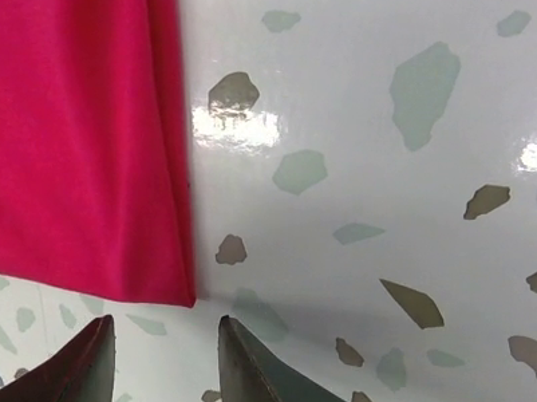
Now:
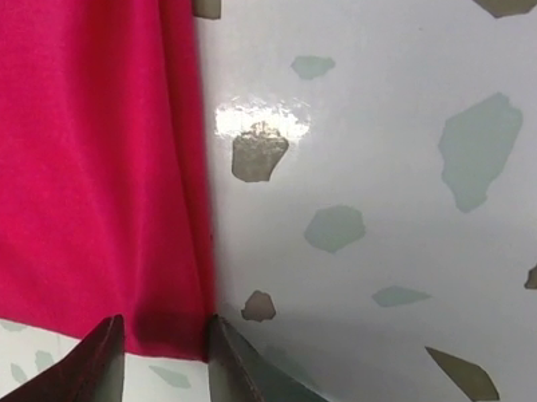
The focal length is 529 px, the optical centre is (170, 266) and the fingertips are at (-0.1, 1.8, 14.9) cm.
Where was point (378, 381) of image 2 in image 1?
[339, 316]
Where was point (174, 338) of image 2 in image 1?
[154, 284]
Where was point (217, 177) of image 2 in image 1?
[194, 125]
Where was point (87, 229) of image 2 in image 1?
[73, 179]
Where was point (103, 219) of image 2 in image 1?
[89, 166]
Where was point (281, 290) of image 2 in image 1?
[252, 233]
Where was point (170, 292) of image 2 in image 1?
[151, 242]
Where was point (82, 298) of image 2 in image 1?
[66, 248]
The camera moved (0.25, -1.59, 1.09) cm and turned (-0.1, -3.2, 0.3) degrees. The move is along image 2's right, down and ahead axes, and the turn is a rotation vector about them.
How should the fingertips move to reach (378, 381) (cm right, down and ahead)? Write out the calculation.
Match in image 1: (339, 316)
Lens distortion: small
Corrected for the turn = (339, 316) rotated by (0.1, 3.2, -0.3) degrees = (372, 315)
Shift in y = 315 - 381 = -66 px
Pixels from centre = 315 - 266 = 49 px
Depth = (focal length · move down - pixels from centre · move ahead) / shift = (529 · (-1.59) - 49 · 1.09) / (-66) = (-841.11 - 53.41) / (-66) = -894.52 / (-66) = 13.6 cm
Right of the camera = (x - centre x) · depth / focal length = (378 - 170) · 13.6 / 529 = 5.3 cm
Down from the camera = (y - centre y) · depth / focal length = (381 - 266) · 13.6 / 529 = 3.0 cm
From the fingertips = (right, down, depth) - fingertips = (5.3, 3.0, 13.6) - (-0.1, 1.8, 14.9) = (5.4, 1.2, -1.3) cm
Between the fingers? no
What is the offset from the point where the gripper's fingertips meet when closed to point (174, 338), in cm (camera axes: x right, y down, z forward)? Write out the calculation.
Match in image 1: (154, 284)
Lens distortion: small
Corrected for the turn = (154, 284) rotated by (0.1, 3.2, -0.3) degrees = (184, 283)
Shift in y = 283 - 338 = -55 px
Pixels from centre = 283 - 266 = 17 px
Depth = (focal length · move down - pixels from centre · move ahead) / shift = (529 · (-1.59) - 17 · 1.09) / (-55) = (-841.11 - 18.53) / (-55) = -859.64 / (-55) = 15.6 cm
Right of the camera = (x - centre x) · depth / focal length = (174 - 170) · 15.6 / 529 = 0.1 cm
Down from the camera = (y - centre y) · depth / focal length = (338 - 266) · 15.6 / 529 = 2.1 cm
From the fingertips = (right, down, depth) - fingertips = (0.1, 2.1, 15.6) - (-0.1, 1.8, 14.9) = (0.2, 0.3, 0.7) cm
Between the fingers? yes
